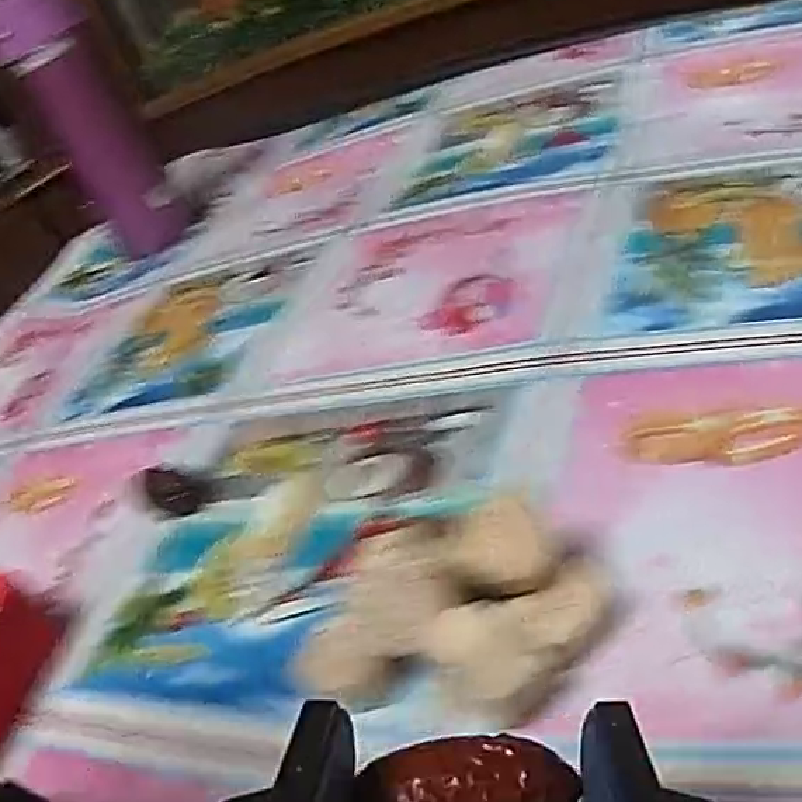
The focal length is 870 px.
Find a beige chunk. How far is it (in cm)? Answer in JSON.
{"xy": [503, 549], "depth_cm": 19.1}
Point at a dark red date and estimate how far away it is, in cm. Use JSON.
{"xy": [448, 791], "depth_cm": 11.5}
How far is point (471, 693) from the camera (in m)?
0.17
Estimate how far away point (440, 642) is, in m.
0.18
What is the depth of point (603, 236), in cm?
33.8
